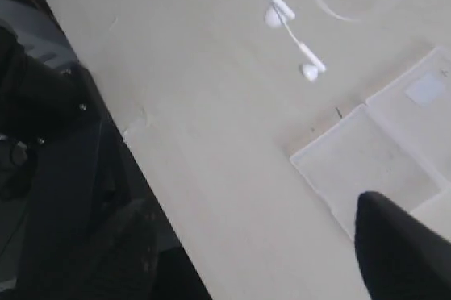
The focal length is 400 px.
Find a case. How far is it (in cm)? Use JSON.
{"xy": [372, 161], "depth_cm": 38.6}
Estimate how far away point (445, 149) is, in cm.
36.7
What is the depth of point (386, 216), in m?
0.099
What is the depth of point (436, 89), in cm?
39.1
